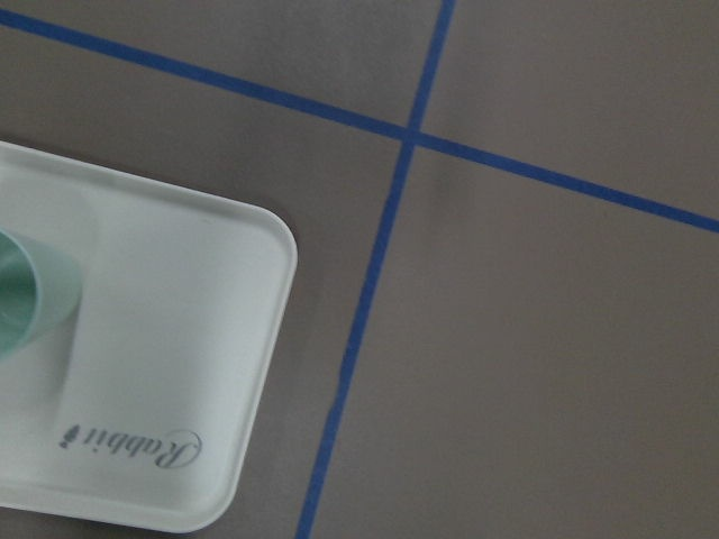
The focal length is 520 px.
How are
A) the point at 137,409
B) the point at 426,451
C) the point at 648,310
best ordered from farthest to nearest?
1. the point at 648,310
2. the point at 426,451
3. the point at 137,409

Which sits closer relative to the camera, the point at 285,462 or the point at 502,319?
the point at 285,462

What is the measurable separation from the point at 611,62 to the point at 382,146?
193mm

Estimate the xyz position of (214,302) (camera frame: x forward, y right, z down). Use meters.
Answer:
(0.352, -0.099, 0.024)

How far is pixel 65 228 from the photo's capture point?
336mm

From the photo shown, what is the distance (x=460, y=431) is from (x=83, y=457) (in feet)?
0.849

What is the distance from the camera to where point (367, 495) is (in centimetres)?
37.2

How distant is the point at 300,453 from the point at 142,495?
0.108 metres

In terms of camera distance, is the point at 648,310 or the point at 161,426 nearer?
the point at 161,426

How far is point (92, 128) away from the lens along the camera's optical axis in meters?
0.341

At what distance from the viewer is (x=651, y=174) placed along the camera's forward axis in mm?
403

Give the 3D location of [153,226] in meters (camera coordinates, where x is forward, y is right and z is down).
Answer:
(0.345, -0.137, -0.028)

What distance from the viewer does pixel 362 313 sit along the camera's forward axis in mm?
370

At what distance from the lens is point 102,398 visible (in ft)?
1.120

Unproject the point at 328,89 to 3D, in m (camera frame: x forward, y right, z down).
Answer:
(0.365, -0.022, -0.126)

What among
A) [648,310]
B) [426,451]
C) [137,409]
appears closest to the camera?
[137,409]

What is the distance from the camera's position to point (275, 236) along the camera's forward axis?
35.7cm

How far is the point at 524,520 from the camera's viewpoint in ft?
1.280

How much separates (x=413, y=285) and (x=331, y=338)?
70mm

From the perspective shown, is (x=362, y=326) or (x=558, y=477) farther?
(x=558, y=477)

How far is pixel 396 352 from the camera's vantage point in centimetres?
37.4

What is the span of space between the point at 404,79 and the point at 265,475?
0.297 metres

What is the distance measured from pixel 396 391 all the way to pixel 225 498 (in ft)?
0.451
